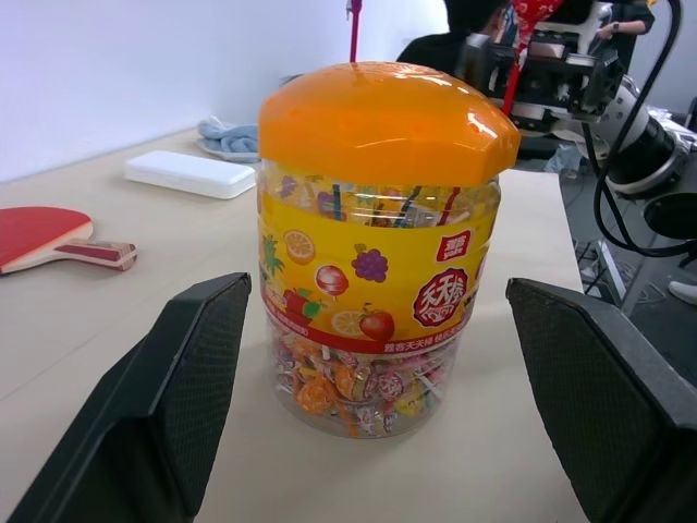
> Give me the depth of the point at 527,350.
9.6 cm.
> Give me the depth of the point at 375,161.
16.7 cm.
> Give me the depth of the point at 379,304.
19.8 cm.
> Give me the depth of the point at 387,447.
26.9 cm.
